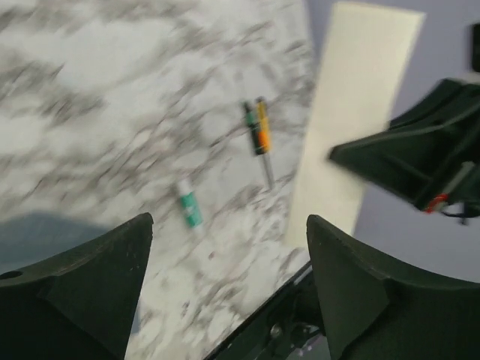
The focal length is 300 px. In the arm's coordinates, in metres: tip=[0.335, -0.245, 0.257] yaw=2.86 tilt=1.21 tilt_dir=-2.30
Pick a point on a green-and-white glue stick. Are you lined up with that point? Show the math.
Green-and-white glue stick: at (193, 219)
Where the gripper would land if lowered straight down: (64, 221)
Gap right in the image ≈ 0.157 m
Gap up in the image ≈ 0.004 m
Image right, in the arm's axes = (cos(yaw), sin(yaw)) = (cos(2.86), sin(2.86)) = (-0.961, 0.278)
Image up, in the arm's axes = (-sin(yaw), cos(yaw)) = (-0.278, -0.961)
Move = gap right × image right + gap up × image up = 0.157 × (-0.961, 0.278) + 0.004 × (-0.278, -0.961) = (-0.152, 0.040) m
New position = tip + move = (0.335, -0.245) + (-0.152, 0.040) = (0.183, -0.205) m
Distance to move = √((-0.152)² + 0.040²) = 0.157 m
Lined up (within 0.02 m)? 0.157 ≥ 0.02, so no
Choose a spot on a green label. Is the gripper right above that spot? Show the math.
Green label: at (189, 202)
Where the gripper would land if lowered straight down: (64, 221)
Gap right in the image ≈ 0.147 m
Gap up in the image ≈ 0.027 m
Image right, in the arm's axes = (cos(yaw), sin(yaw)) = (cos(2.86), sin(2.86)) = (-0.961, 0.278)
Image up, in the arm's axes = (-sin(yaw), cos(yaw)) = (-0.278, -0.961)
Move = gap right × image right + gap up × image up = 0.147 × (-0.961, 0.278) + 0.027 × (-0.278, -0.961) = (-0.149, 0.015) m
New position = tip + move = (0.335, -0.245) + (-0.149, 0.015) = (0.186, -0.230) m
Distance to move = √((-0.149)² + 0.015²) = 0.150 m
Lined up (within 0.02 m)? 0.150 ≥ 0.02, so no
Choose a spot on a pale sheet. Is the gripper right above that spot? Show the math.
Pale sheet: at (370, 40)
Where the gripper would land if lowered straight down: (64, 221)
Gap right in the image ≈ 0.077 m
Gap up in the image ≈ 0.115 m
Image right, in the arm's axes = (cos(yaw), sin(yaw)) = (cos(2.86), sin(2.86)) = (-0.961, 0.278)
Image up, in the arm's axes = (-sin(yaw), cos(yaw)) = (-0.278, -0.961)
Move = gap right × image right + gap up × image up = 0.077 × (-0.961, 0.278) + 0.115 × (-0.278, -0.961) = (-0.106, -0.089) m
New position = tip + move = (0.335, -0.245) + (-0.106, -0.089) = (0.229, -0.334) m
Distance to move = √((-0.106)² + (-0.089)²) = 0.138 m
Lined up (within 0.02 m)? 0.138 ≥ 0.02, so no
